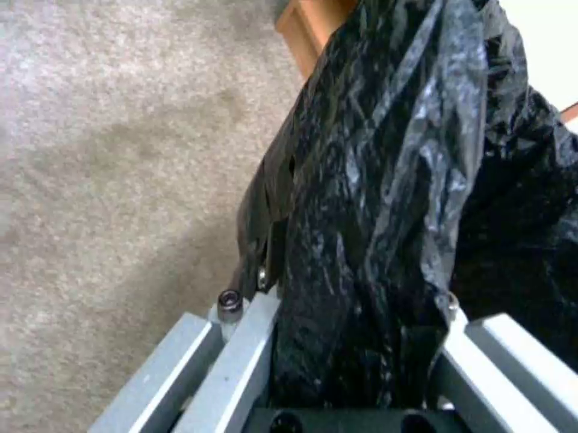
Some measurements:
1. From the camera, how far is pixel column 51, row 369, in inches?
9.1
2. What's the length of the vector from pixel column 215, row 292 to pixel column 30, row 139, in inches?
8.1
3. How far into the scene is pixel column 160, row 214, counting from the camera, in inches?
12.8
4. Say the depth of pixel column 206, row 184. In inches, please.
14.8
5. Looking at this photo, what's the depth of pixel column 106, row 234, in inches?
11.2
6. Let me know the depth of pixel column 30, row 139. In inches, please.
10.3
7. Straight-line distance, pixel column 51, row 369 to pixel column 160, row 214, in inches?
5.5
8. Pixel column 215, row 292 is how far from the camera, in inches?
13.5
